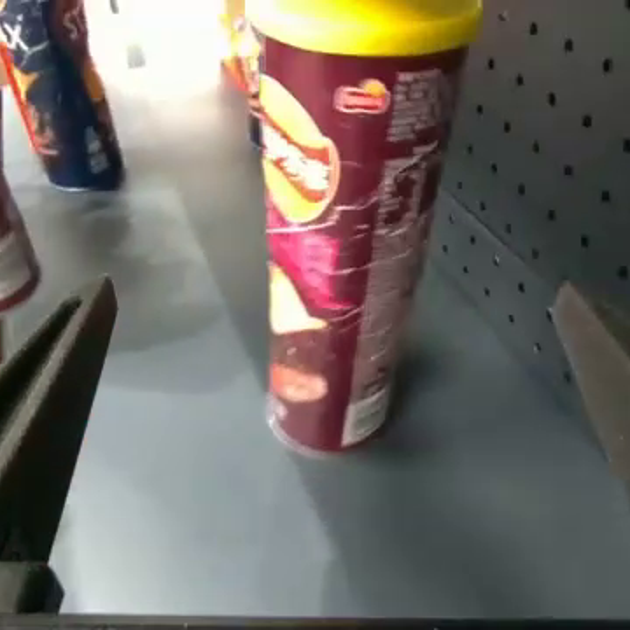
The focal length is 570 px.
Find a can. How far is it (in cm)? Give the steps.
Position in the image: (42, 25)
Edge pixels: (18, 103), (101, 82)
Size in the image = sqrt((101 - 18)**2 + (103 - 82)**2) = 86 px
Physical size ~ 6.2 cm
Depth = focal length * physical size / size in the image = 570 * 6.2 / 86 = 41.1 cm
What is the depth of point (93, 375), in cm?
11.1
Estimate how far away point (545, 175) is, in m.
0.30
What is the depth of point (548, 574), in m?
0.26
